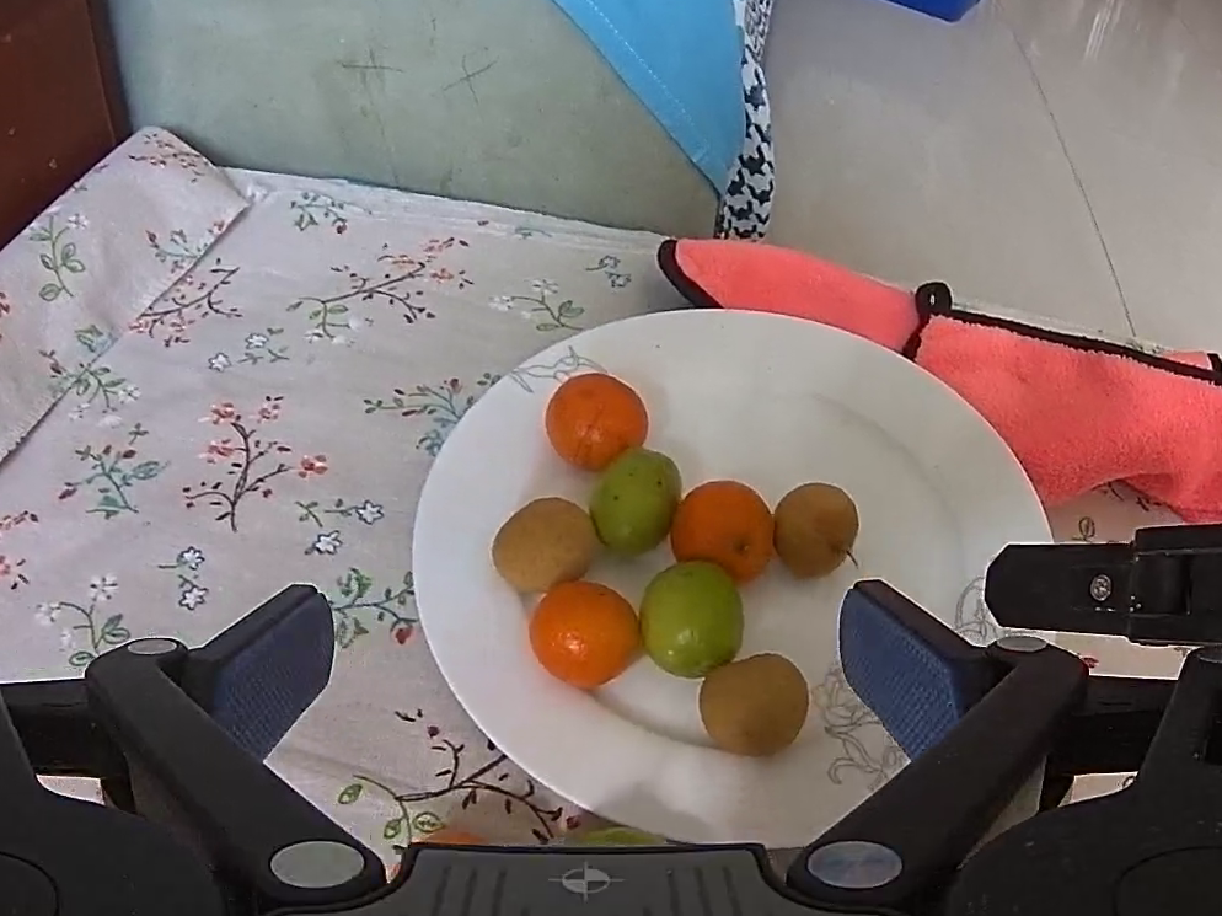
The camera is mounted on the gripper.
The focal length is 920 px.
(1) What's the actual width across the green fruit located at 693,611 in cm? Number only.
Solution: 2.8
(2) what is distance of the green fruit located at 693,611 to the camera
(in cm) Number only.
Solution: 24.5
